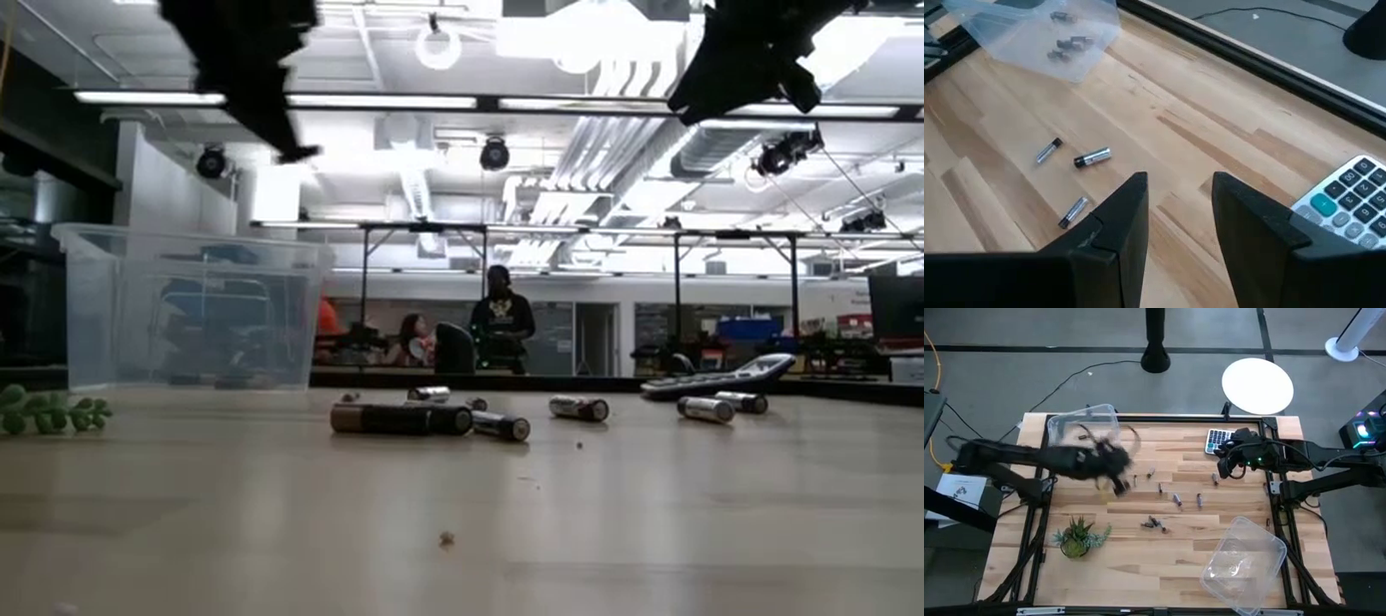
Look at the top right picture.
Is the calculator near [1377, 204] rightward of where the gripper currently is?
yes

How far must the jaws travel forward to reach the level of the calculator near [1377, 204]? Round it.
approx. 7 inches

